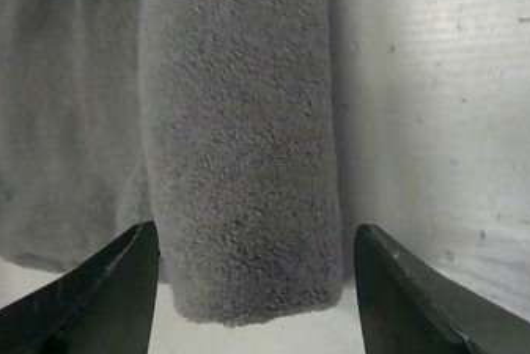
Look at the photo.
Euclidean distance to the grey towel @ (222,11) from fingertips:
76 millimetres
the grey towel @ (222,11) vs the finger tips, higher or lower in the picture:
higher
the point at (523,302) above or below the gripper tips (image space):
below
